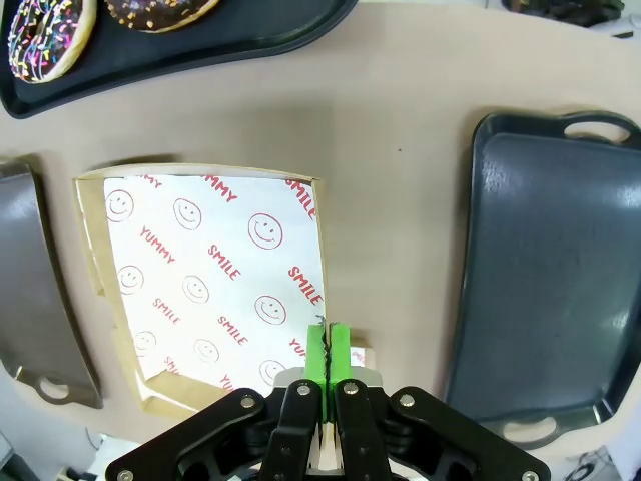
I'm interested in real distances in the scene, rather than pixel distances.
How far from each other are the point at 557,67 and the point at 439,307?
0.273m

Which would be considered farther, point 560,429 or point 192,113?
point 560,429

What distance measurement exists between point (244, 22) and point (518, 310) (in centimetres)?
39.6

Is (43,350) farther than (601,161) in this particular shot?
Yes

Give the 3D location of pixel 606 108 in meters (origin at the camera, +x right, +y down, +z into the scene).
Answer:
(0.290, -0.142, 0.268)

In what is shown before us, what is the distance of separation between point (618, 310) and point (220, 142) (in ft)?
1.610

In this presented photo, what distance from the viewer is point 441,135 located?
304 mm

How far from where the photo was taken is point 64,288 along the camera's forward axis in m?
0.411

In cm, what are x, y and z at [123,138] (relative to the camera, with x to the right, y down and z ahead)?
(-21.0, -11.7, 33.6)

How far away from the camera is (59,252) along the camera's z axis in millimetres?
395

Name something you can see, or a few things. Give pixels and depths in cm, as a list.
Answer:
- box (209, 301): 37.2 cm

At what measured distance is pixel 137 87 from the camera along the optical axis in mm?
316

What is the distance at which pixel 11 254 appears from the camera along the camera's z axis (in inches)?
16.03

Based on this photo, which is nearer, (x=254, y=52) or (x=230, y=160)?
(x=254, y=52)

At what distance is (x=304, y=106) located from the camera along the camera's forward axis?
309mm

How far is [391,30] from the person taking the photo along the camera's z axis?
0.910 feet

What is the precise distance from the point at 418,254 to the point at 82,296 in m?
0.426

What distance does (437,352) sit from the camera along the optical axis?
1.250 feet
